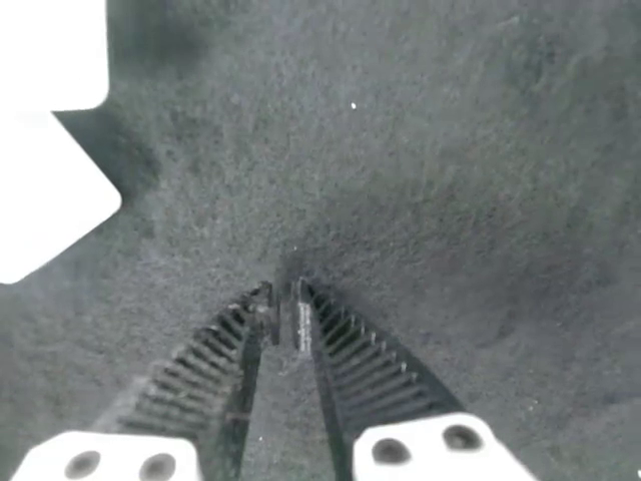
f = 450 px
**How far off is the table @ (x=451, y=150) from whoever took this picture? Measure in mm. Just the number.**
113

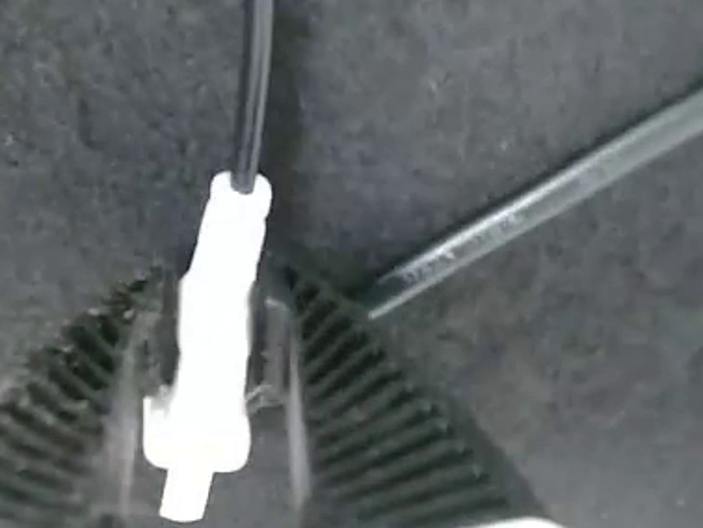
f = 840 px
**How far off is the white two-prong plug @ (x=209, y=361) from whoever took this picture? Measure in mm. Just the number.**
121

